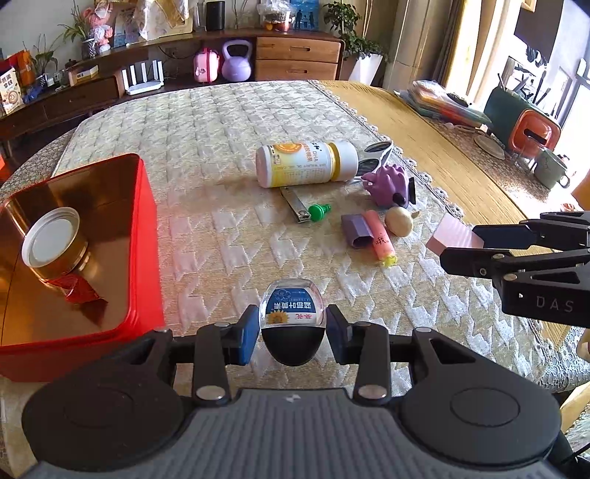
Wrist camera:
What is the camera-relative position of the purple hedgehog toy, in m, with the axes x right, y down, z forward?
(0.097, -0.060, 0.254)
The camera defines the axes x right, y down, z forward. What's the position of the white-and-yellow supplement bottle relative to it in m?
(0.015, -0.081, 0.269)
